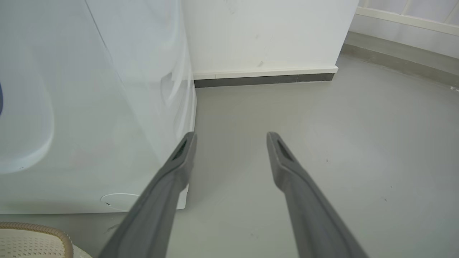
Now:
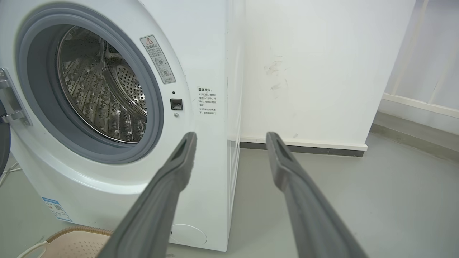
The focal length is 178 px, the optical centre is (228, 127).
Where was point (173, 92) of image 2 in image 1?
out of view
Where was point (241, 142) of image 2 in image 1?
[195, 81]
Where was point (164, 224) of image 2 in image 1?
on the gripper
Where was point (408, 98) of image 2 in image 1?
[381, 11]
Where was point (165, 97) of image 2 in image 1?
out of view
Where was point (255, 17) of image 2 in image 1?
out of view
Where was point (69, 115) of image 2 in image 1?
out of view
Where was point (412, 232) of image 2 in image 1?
[383, 152]
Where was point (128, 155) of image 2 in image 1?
out of view
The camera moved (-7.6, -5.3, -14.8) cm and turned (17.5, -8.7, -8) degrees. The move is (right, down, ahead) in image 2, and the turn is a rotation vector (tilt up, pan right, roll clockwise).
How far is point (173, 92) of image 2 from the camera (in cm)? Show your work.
In image 1: out of view, so can't triangulate
Depth ~ 33.0 cm
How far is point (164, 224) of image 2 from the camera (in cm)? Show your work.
In image 1: it moves with the camera, so can't triangulate
Depth ~ 6.5 cm
